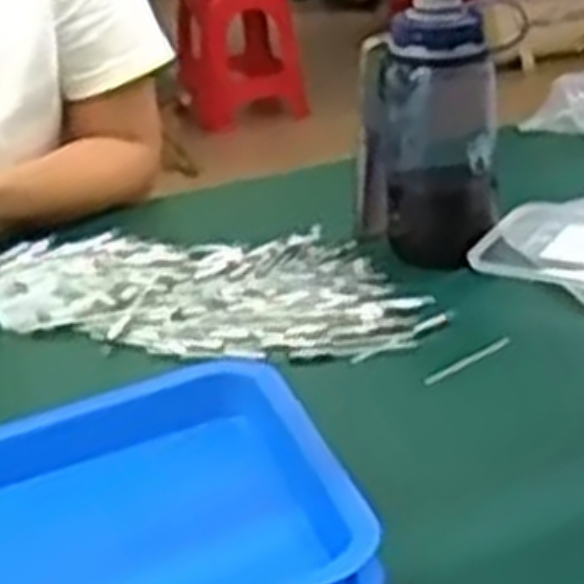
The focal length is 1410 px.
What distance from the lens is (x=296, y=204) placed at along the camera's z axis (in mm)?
1291

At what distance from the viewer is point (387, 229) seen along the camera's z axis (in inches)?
43.89

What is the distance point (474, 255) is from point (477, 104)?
0.385 ft

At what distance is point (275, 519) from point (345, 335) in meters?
0.277

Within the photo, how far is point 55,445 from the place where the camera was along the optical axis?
78.1 cm

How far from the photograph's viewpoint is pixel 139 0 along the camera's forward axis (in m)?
1.235

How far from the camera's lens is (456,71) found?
1.054 metres

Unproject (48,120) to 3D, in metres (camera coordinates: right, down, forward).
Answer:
(-0.214, -0.151, 1.250)

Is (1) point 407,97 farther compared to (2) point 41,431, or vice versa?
(1) point 407,97

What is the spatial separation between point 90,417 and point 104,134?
21.58 inches

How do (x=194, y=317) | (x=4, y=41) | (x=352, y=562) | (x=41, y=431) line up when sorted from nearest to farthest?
1. (x=352, y=562)
2. (x=41, y=431)
3. (x=194, y=317)
4. (x=4, y=41)

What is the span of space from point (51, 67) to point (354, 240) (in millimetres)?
309

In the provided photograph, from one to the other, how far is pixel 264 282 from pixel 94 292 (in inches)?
4.92

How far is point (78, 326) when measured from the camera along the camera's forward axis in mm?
1010

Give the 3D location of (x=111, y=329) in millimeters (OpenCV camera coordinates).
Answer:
(-125, 26, 994)

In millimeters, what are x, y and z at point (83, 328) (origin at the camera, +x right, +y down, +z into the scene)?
(-147, 25, 1007)

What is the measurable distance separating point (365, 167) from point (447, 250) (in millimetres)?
112

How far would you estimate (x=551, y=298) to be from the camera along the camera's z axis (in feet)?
3.272

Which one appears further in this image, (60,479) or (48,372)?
(48,372)

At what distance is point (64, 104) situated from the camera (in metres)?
1.277

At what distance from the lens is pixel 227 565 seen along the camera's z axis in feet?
2.251

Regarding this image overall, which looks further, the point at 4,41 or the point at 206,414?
the point at 4,41

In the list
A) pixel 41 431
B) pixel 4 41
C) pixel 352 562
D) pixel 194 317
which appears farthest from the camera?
pixel 4 41
